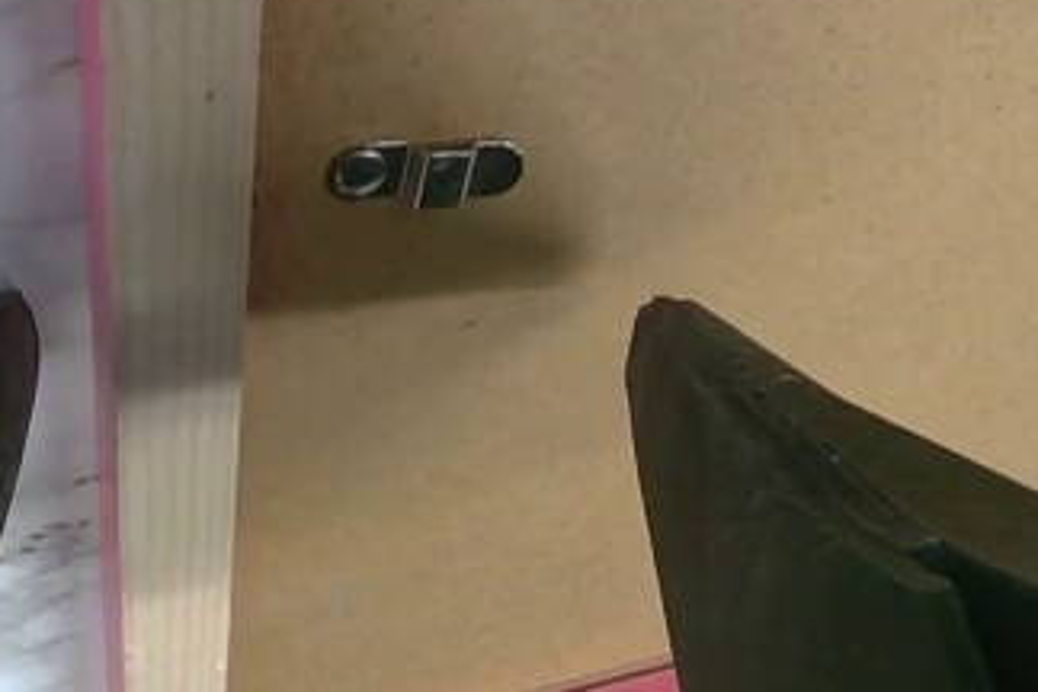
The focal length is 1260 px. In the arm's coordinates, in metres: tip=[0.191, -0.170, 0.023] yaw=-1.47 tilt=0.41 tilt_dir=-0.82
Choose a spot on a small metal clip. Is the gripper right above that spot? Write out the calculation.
Small metal clip: pixel (440, 174)
Spot straight below the gripper: (321, 297)
Error right in the picture ≈ 0.015 m
Error up in the picture ≈ 0.015 m
Picture right, in the arm's axes = (cos(yaw), sin(yaw)) = (cos(-1.47), sin(-1.47)) = (0.101, -0.995)
Picture up, in the arm's axes = (-sin(yaw), cos(yaw)) = (0.995, 0.101)
Move = error right · picture right + error up · picture up = 0.015 · (0.101, -0.995) + 0.015 · (0.995, 0.101) = (0.016, -0.013) m
Goal = tip + move = (0.191, -0.170) + (0.016, -0.013) = (0.207, -0.183) m
Length of the move = √(0.016² + (-0.013)²) = 0.021 m
Lined up (within 0.02 m)? 0.021 ≥ 0.02, so no
